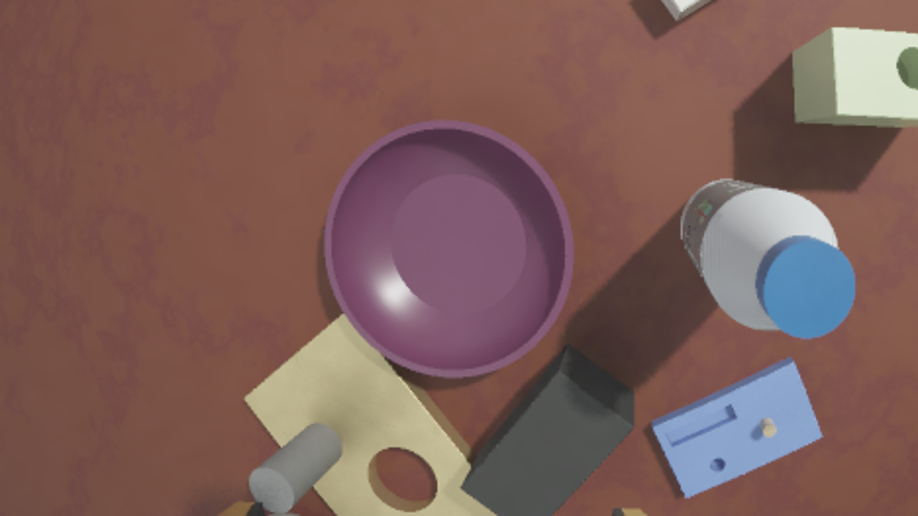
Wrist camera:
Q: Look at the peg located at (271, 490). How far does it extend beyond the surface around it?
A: 6.8 cm
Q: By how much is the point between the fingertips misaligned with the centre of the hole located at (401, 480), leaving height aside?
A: 16.0 cm
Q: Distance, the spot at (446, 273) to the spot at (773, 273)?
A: 22.2 cm
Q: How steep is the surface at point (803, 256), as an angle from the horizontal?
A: 1°
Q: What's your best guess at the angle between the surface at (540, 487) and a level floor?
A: 0°
